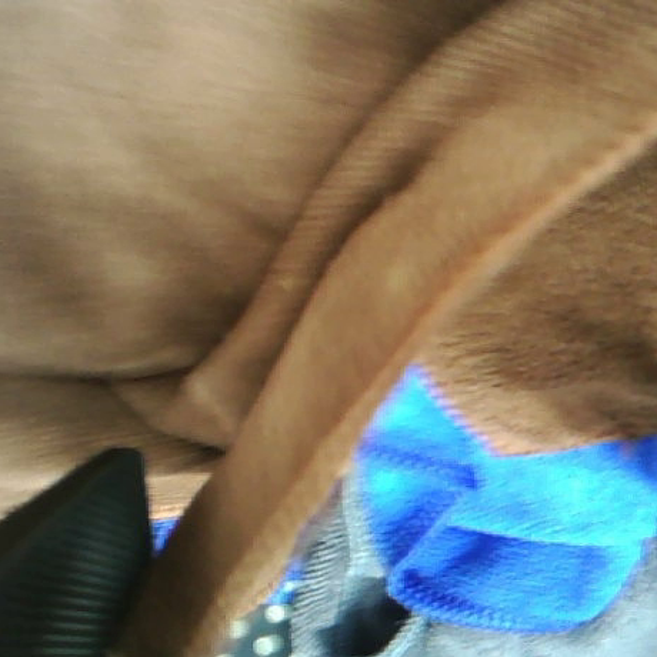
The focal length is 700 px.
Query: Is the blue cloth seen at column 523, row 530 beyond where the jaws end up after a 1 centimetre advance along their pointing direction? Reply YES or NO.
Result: YES
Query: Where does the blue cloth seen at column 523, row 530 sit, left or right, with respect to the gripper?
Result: right
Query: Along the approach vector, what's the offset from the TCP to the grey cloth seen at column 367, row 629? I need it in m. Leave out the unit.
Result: 0.041
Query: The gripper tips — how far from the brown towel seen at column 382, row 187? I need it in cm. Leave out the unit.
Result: 5.3
